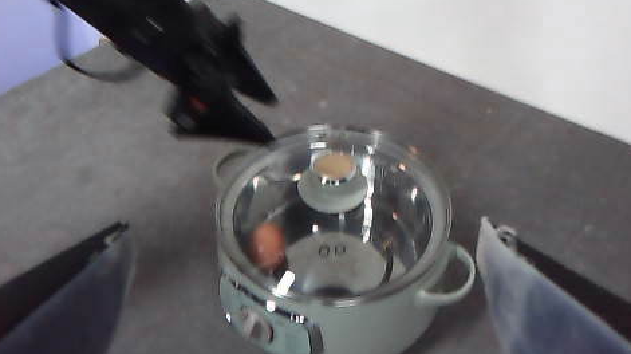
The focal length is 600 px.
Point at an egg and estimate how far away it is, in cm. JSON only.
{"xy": [268, 244], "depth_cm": 65.3}
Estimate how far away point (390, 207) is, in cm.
67.9
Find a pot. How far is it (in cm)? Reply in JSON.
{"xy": [334, 319], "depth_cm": 53.6}
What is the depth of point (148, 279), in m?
0.704
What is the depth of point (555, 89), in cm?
91.5
